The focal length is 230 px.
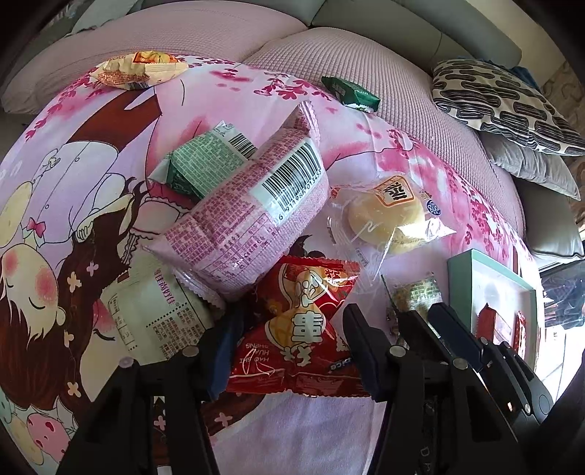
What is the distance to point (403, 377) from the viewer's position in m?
0.06

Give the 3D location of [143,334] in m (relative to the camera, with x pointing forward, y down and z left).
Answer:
(0.092, 0.043, 0.076)

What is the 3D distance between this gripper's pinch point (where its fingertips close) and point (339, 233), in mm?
55

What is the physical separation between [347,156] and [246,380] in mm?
189

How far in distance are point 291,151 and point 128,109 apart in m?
0.17

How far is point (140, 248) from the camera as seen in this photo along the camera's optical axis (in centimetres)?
11.6

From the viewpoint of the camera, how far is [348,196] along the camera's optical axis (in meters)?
0.14

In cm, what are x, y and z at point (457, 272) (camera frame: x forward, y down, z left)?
(16.7, 1.9, -15.5)

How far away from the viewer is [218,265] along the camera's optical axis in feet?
0.28

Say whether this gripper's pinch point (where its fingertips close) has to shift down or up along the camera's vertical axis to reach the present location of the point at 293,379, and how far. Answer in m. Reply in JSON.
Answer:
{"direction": "down", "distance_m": 0.024}

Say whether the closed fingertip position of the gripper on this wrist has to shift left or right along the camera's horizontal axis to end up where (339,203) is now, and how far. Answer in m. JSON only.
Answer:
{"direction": "right", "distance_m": 0.031}

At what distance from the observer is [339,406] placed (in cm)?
12.0

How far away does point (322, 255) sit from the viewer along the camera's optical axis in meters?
0.15

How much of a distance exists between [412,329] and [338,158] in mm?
148

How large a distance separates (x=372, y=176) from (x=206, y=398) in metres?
0.20

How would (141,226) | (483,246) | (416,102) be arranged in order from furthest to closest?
(416,102)
(483,246)
(141,226)

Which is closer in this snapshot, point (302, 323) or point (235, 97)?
point (302, 323)

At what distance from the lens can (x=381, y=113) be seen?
25.6 centimetres

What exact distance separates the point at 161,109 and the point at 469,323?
321mm

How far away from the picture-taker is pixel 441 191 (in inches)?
8.48

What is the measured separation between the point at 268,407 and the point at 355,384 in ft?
0.18

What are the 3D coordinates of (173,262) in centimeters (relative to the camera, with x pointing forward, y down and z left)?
(7.9, 0.4, 4.6)

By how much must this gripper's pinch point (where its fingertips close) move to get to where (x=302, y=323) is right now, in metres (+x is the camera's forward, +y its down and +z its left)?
(-0.039, -0.004, -0.005)

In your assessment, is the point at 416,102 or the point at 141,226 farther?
the point at 416,102

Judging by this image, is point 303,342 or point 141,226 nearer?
point 303,342

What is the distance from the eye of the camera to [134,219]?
0.383 ft

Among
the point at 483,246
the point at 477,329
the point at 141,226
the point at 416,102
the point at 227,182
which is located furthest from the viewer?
the point at 416,102
